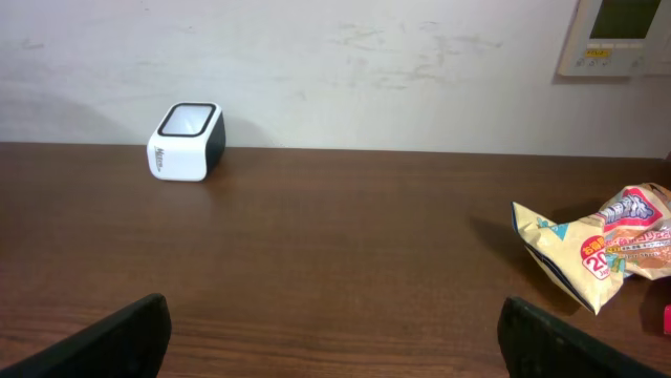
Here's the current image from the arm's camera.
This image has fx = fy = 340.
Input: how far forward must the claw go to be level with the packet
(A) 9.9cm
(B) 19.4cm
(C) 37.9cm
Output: (B) 19.4cm
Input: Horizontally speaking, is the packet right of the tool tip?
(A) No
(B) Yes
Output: (B) Yes
